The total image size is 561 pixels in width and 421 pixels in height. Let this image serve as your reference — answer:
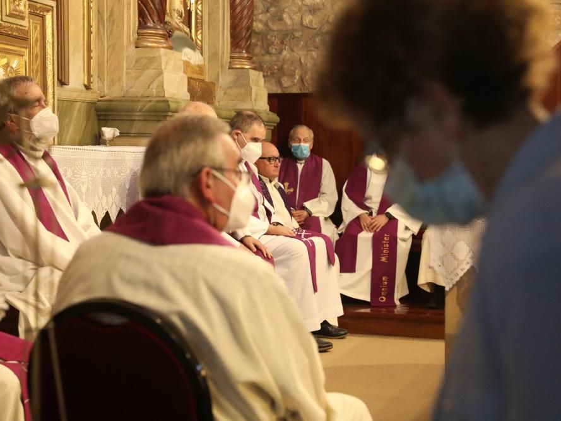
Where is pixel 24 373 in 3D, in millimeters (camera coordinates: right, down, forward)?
(-876, 559, 2901)

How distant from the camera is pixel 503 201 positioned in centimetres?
94

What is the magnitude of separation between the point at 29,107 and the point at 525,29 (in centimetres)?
372

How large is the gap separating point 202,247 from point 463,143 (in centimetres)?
104

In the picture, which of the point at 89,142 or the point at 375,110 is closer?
the point at 375,110

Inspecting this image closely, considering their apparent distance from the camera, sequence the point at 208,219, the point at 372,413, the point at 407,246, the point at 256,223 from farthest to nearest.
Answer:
1. the point at 407,246
2. the point at 256,223
3. the point at 372,413
4. the point at 208,219

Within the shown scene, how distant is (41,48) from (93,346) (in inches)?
171

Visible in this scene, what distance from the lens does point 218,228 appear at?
2388 millimetres

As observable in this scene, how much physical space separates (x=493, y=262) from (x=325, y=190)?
7178 mm

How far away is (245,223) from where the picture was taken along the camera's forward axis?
2.62m

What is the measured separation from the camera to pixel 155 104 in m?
6.52

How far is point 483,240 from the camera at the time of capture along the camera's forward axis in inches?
38.2

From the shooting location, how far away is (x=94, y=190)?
5.16 m

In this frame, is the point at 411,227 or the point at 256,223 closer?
the point at 256,223

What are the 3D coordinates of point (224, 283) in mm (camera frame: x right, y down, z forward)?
(-126, 163, 1897)

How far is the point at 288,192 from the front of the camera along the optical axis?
26.3ft

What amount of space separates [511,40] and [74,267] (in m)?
1.31

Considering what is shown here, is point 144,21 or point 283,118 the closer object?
point 144,21

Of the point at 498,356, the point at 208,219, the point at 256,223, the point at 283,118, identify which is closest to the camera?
the point at 498,356

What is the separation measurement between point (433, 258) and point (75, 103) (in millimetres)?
2960

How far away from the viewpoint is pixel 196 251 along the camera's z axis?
196 centimetres

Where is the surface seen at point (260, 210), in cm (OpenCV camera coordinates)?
(-14, 0, 618)

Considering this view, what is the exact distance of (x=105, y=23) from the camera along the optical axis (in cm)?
682
